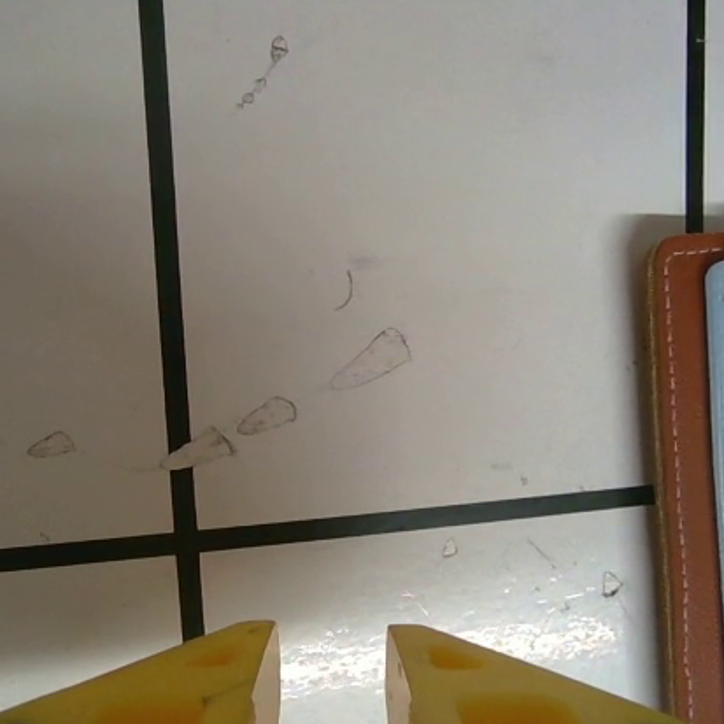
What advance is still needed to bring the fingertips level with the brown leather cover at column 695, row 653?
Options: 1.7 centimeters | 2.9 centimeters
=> 2.9 centimeters
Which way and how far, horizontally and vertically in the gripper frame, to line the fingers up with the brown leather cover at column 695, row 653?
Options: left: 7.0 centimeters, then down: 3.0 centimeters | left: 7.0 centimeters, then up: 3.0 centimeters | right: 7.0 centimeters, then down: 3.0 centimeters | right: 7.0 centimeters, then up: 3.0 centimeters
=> right: 7.0 centimeters, then down: 3.0 centimeters
